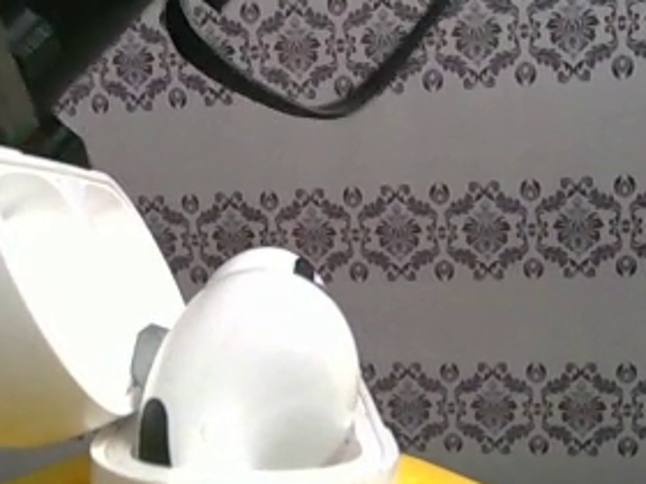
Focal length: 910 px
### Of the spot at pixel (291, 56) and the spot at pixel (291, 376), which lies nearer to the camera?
the spot at pixel (291, 376)

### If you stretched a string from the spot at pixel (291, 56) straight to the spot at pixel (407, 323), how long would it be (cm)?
20.7 cm

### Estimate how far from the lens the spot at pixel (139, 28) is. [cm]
62.7 cm

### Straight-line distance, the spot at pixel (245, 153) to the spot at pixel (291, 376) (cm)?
58.7 cm

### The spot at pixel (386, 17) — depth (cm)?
60.0 cm

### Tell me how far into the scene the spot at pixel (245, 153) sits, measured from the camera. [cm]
64.2 cm

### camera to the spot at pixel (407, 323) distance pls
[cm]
66.2 cm

